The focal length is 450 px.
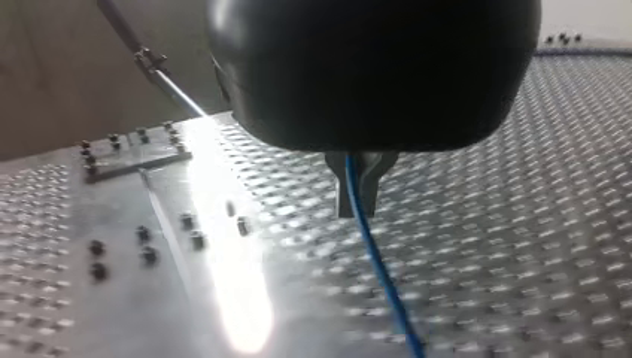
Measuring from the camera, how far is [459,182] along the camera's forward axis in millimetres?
336

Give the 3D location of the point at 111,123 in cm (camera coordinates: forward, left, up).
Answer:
(205.4, 94.9, 31.7)

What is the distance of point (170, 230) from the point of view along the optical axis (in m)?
0.314

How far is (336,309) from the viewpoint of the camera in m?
0.225

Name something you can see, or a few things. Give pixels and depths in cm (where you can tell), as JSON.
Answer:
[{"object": "thin blue cable", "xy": [377, 264]}, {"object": "clipped post", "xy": [154, 63], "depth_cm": 97.0}]

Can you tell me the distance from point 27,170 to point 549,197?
468mm

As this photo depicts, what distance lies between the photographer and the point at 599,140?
0.380 metres

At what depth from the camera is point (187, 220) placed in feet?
1.063

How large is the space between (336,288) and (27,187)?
329 millimetres

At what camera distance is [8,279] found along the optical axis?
279 millimetres

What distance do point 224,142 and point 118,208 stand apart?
0.473 feet

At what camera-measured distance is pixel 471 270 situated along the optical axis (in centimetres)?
24.2

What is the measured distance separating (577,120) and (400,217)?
0.800 feet

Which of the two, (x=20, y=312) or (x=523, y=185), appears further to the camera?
(x=523, y=185)

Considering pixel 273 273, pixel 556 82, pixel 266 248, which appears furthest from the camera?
pixel 556 82

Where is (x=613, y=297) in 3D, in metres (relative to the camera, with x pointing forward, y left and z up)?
(0.212, -0.137, -0.049)

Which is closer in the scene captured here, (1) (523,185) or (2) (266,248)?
(2) (266,248)

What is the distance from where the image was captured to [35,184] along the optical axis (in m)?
0.416
